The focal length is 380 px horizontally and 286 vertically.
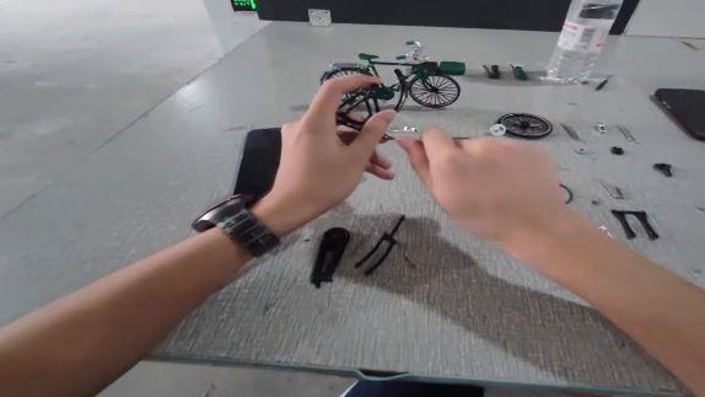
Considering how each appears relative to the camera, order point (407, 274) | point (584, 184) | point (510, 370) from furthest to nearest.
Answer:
1. point (584, 184)
2. point (407, 274)
3. point (510, 370)

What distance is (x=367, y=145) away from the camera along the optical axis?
29.9cm

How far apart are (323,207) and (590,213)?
9.72 inches

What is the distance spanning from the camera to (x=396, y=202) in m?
0.367

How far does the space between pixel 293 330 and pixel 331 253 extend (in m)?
0.076

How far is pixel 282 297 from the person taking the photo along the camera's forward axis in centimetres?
30.6

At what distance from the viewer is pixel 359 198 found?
0.377m

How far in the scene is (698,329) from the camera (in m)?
0.199

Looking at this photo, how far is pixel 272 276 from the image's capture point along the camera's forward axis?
0.321m

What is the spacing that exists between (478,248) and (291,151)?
0.184m

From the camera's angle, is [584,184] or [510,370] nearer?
[510,370]

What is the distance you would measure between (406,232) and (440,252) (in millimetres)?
37

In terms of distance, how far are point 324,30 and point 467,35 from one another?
12.31 inches

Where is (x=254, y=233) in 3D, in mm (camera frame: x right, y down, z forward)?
(-64, 29, 273)

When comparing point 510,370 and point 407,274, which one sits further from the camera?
point 407,274

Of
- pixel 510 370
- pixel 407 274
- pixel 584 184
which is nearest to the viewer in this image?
pixel 510 370

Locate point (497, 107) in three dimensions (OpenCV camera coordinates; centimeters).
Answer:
(19.8, -16.3, 48.3)

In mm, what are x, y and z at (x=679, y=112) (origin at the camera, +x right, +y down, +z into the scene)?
(441, -151, 445)

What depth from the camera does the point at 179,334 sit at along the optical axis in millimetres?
296

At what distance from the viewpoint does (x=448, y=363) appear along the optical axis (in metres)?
0.260

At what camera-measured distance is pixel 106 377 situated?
26.9 centimetres

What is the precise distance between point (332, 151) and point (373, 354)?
0.181 m
